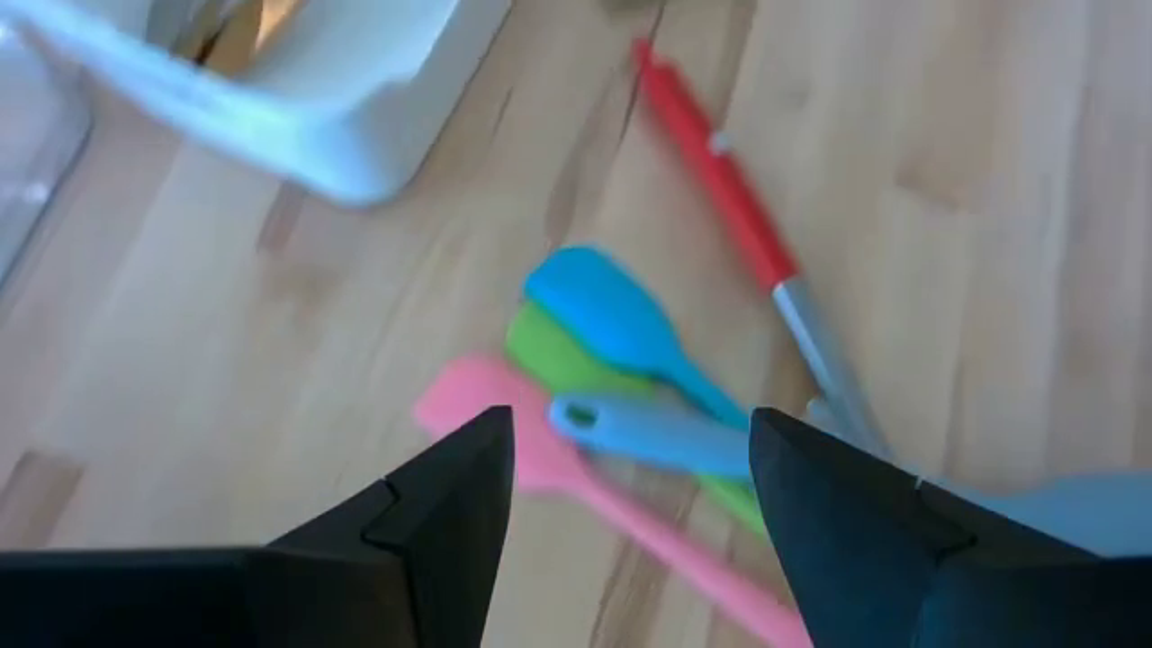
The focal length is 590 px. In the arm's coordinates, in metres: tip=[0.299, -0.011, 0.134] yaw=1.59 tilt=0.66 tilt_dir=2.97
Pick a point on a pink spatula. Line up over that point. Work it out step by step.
Pink spatula: at (477, 384)
Spot straight below the gripper: (562, 470)
Error right in the picture ≈ -0.033 m
Error up in the picture ≈ 0.033 m
Picture right, in the arm's axes = (cos(yaw), sin(yaw)) = (cos(1.59), sin(1.59)) = (-0.019, 1.000)
Picture up, in the arm's axes = (-sin(yaw), cos(yaw)) = (-1.000, -0.019)
Move = error right × picture right + error up × picture up = -0.033 × (-0.019, 1.000) + 0.033 × (-1.000, -0.019) = (-0.032, -0.034) m
Target = tip + move = (0.299, -0.011) + (-0.032, -0.034) = (0.267, -0.045) m
Length of the move = √((-0.032)² + (-0.034)²) = 0.047 m
Already lined up (within 0.02 m)? 0.047 ≥ 0.02, so no
